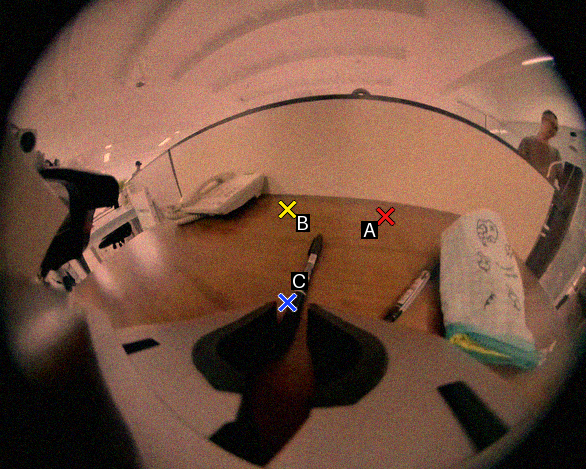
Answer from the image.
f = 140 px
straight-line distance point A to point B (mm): 213
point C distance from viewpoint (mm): 122
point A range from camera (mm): 250
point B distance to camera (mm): 310
